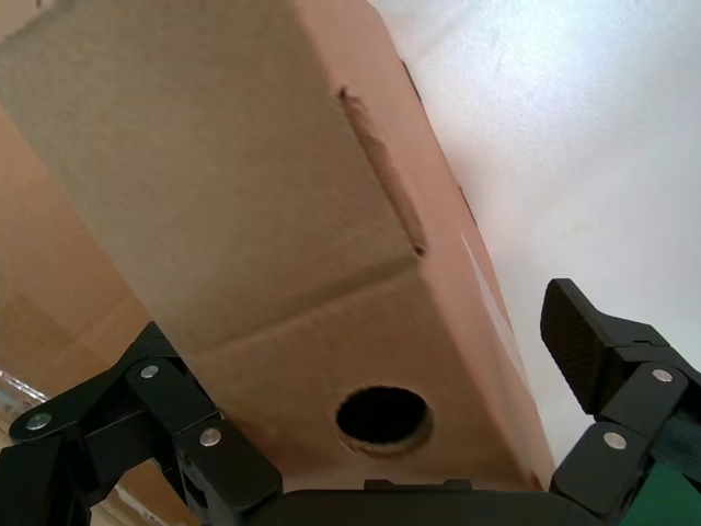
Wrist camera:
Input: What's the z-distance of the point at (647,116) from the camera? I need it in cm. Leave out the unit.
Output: 26.0
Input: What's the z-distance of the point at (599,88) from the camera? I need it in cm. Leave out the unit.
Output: 25.5
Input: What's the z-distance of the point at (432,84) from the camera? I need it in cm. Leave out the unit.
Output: 26.2
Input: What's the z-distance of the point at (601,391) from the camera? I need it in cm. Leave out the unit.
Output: 12.3
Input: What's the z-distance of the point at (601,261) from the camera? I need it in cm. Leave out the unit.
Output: 30.6
